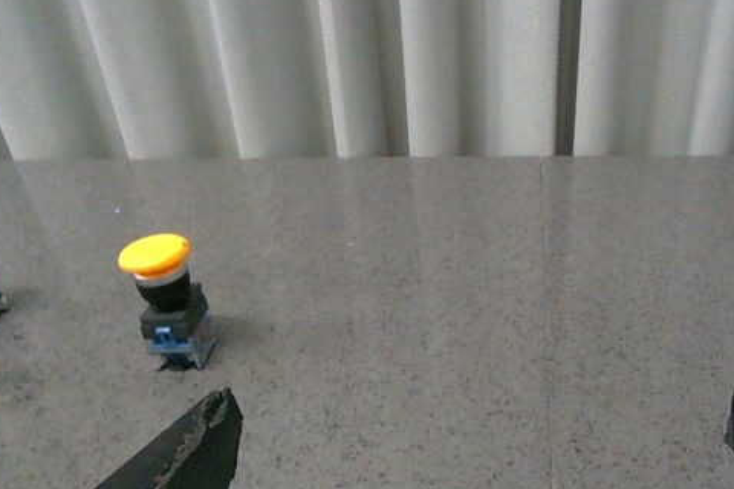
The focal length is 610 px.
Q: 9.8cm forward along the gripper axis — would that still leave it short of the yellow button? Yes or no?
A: Yes
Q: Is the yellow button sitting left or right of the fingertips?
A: Left
